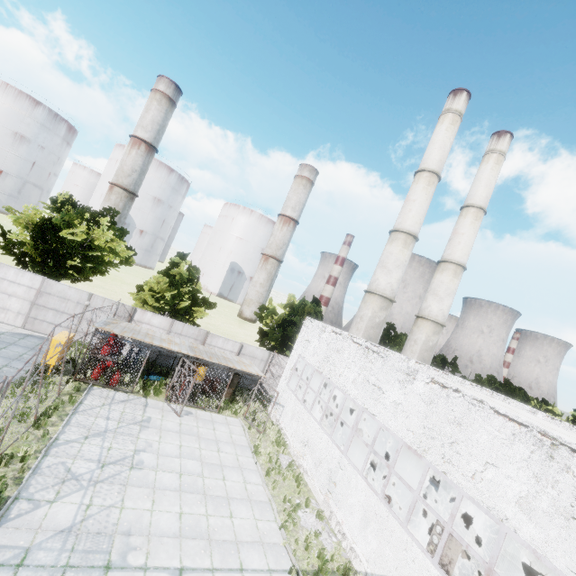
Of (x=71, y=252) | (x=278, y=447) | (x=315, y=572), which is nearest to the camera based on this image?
(x=315, y=572)

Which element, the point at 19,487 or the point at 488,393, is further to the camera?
the point at 488,393

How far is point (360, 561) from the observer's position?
11.1 meters

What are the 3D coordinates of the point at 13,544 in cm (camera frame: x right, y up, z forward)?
(-714, -667, 747)

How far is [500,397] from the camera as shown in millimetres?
31724

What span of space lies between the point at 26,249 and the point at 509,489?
1118 inches

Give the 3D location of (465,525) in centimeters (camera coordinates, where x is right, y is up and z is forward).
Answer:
(831, -1110, 1346)

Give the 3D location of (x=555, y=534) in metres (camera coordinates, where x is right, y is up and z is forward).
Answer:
(6.47, -5.95, 6.96)

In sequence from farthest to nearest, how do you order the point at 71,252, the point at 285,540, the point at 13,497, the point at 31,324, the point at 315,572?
1. the point at 71,252
2. the point at 31,324
3. the point at 285,540
4. the point at 315,572
5. the point at 13,497

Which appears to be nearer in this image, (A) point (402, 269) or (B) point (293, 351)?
(B) point (293, 351)

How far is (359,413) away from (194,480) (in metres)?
7.93

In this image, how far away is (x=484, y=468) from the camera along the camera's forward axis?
8.71 meters

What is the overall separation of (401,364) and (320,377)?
1154 cm

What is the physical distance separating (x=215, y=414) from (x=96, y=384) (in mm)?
7110

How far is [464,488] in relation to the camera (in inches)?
353

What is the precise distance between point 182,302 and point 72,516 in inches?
645

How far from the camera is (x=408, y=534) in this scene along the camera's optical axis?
32.5 feet

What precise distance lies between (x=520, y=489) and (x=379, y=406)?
224 inches

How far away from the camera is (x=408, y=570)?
31.0ft

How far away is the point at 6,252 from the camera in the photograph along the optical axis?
21408 mm

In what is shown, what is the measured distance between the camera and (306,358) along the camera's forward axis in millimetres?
20284

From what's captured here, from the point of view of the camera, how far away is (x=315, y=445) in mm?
15907

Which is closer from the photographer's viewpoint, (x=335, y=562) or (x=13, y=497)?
(x=13, y=497)
